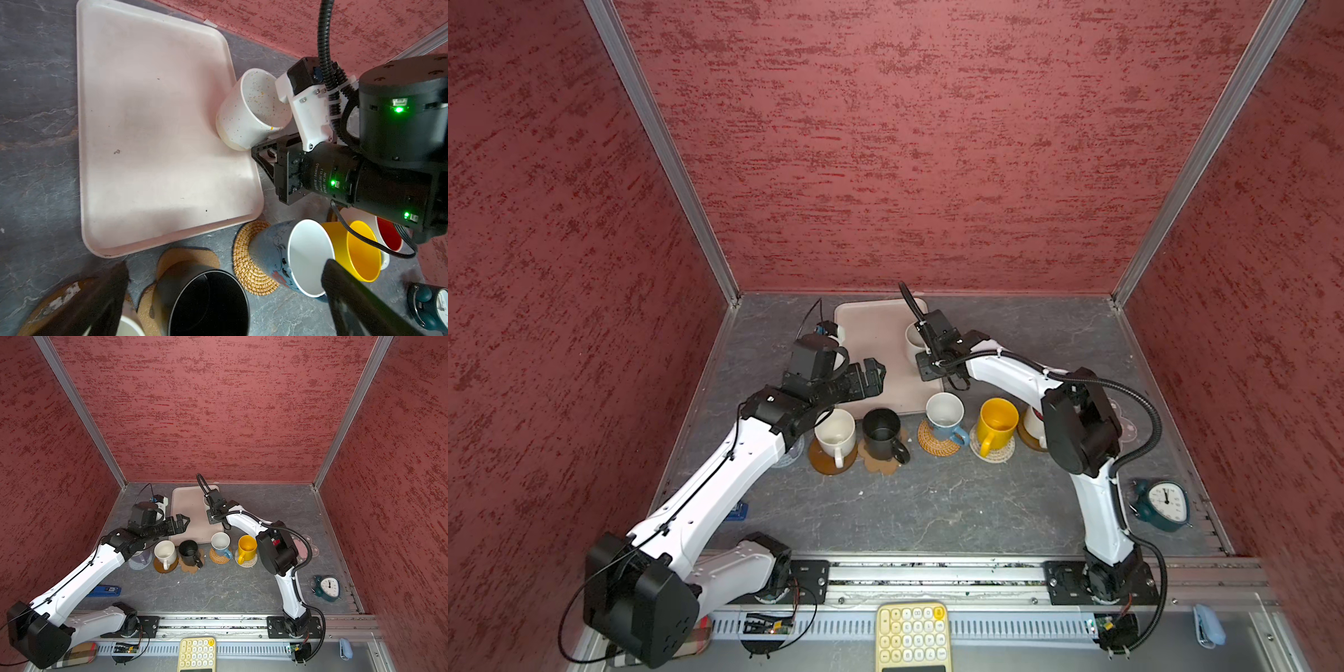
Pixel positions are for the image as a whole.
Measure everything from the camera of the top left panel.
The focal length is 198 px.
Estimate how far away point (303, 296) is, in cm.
35.1
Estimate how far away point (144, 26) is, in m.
0.362
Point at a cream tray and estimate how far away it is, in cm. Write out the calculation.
Position in the image: (144, 121)
Endpoints: (166, 15), (173, 241)
Size in pixels = √((173 − 166)² + (241 − 15)²) = 226 px
Actual size ≈ 38.5 cm
Distance from the camera = focal length × actual size ÷ size in pixels = 198 × 38.5 ÷ 226 = 33.7 cm
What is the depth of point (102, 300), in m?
0.075
